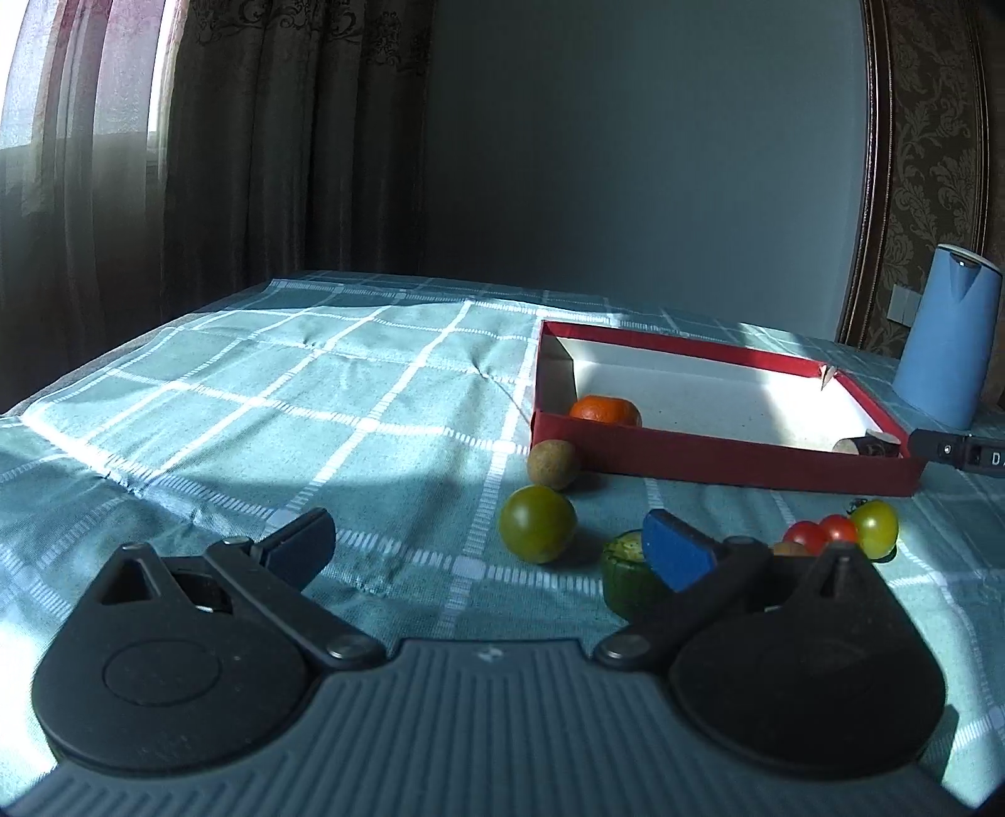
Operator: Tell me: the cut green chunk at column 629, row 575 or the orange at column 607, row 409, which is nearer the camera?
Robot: cut green chunk
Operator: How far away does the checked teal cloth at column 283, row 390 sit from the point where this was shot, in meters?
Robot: 0.325
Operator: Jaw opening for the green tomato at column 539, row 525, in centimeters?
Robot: 3.3
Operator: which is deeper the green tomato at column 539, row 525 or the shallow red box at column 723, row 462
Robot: shallow red box
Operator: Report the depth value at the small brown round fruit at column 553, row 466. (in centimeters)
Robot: 23.8
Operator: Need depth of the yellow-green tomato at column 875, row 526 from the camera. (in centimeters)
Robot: 18.9
